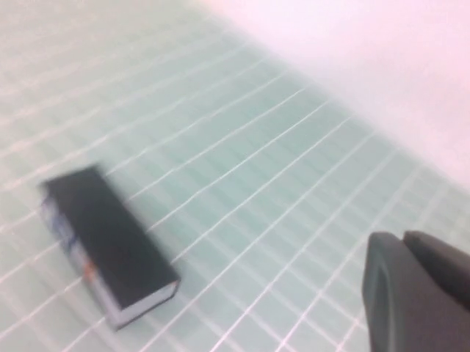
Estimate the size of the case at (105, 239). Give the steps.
Physical size ≈ 17.0 cm
Endpoints: (63, 174), (150, 309)
Size in the image = √((150 − 63)² + (309 − 174)²) = 161 px
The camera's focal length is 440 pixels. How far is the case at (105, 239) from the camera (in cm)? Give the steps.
Depth = focal length × physical size / size in the image = 440 × 17.0 / 161 = 46.5 cm
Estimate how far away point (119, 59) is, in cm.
71.9
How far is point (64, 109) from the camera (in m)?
0.612
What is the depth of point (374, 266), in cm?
11.2
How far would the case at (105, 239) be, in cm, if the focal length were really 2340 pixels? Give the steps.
Depth = focal length × physical size / size in the image = 2340 × 17.0 / 161 = 247.1 cm
